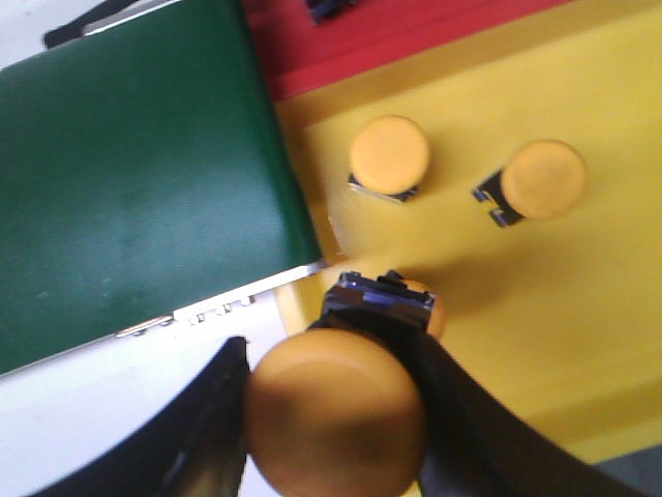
Horizontally in the image, the yellow button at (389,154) is, relative to the yellow tray at (552,302), to the left.
the on-screen vertical direction for getting the yellow button to the yellow tray at (552,302) is down
